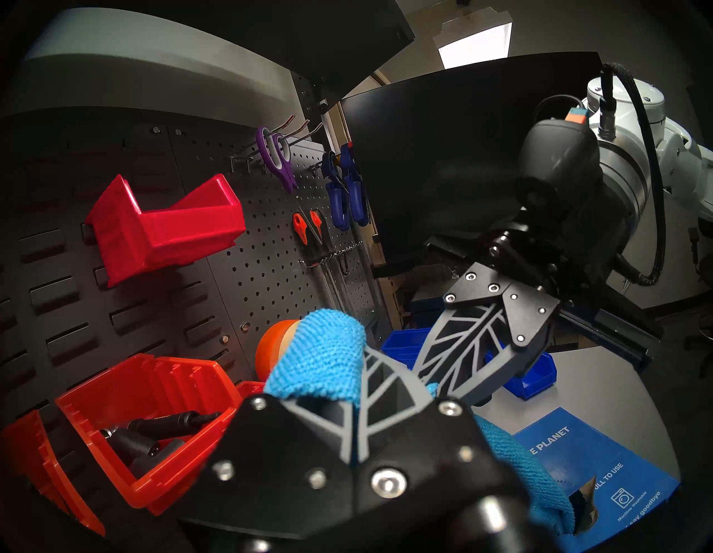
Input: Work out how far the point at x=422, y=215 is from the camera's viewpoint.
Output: about 22.0in
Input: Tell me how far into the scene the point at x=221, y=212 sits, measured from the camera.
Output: about 9.6in
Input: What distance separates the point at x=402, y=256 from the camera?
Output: about 23.0in
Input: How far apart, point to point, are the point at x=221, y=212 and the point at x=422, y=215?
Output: about 16.5in
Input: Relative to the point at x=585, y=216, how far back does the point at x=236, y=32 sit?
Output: about 12.2in
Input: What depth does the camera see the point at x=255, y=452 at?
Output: about 2.4in
